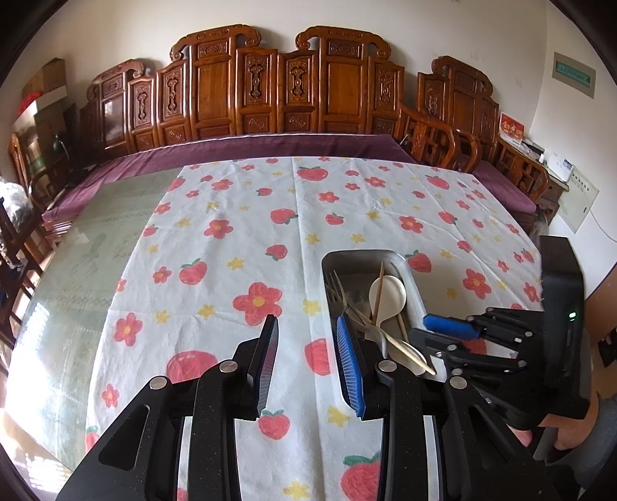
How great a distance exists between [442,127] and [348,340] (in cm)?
101.1

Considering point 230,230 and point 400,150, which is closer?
point 230,230

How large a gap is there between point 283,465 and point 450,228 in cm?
53.5

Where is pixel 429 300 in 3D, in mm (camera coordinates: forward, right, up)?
(333, 191, -76)

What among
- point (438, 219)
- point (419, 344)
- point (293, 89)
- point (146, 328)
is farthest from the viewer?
point (293, 89)

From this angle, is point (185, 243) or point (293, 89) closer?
point (185, 243)

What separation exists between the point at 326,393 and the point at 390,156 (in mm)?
1017

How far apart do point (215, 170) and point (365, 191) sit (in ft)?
1.317

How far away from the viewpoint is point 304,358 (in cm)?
26.8

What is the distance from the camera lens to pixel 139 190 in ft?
1.784

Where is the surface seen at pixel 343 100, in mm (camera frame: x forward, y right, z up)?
(1098, 191, 820)

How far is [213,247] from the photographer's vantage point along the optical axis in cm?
39.2

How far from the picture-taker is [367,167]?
642 mm

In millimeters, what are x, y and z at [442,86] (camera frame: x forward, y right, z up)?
(1031, 816, 1023)

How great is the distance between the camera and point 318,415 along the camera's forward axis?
0.218 metres

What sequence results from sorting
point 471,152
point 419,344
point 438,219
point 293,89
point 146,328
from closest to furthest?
1. point 419,344
2. point 146,328
3. point 438,219
4. point 471,152
5. point 293,89

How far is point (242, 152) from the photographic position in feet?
3.134

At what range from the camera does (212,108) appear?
1.057 m

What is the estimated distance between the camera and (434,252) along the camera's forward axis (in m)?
0.410

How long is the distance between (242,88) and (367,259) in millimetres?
1194

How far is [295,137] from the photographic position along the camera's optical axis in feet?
3.575

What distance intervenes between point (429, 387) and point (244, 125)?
4.439ft

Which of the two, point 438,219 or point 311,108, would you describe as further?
point 311,108
